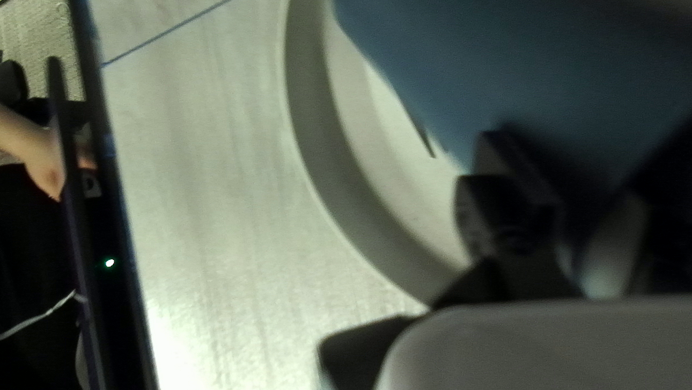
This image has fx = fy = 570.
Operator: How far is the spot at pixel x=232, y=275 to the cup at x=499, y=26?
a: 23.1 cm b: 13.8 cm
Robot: a
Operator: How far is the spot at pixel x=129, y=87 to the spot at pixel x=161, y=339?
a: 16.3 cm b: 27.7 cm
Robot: a
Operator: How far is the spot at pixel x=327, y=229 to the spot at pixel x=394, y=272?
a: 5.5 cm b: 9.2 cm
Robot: a
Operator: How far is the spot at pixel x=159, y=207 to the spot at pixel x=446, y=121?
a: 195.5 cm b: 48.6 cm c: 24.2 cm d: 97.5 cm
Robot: c
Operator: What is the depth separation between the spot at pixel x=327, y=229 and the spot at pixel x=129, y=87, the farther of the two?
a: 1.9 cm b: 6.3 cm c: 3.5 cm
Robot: b
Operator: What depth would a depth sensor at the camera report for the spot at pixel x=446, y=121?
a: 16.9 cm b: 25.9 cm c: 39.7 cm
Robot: a
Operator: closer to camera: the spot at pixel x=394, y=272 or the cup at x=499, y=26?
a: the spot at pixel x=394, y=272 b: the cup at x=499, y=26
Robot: b
